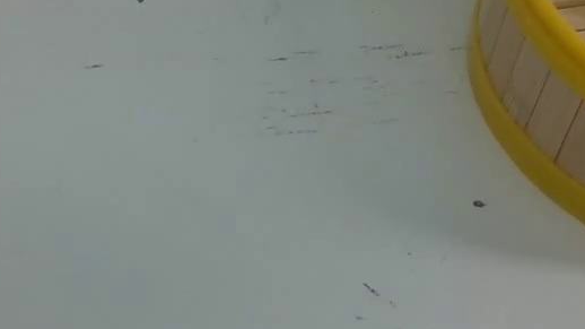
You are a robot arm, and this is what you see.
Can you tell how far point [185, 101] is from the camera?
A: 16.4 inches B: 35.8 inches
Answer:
A
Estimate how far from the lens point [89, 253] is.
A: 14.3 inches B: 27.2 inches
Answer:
A
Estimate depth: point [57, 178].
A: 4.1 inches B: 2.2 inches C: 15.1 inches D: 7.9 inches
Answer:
C
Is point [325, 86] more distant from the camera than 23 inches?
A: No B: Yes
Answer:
A
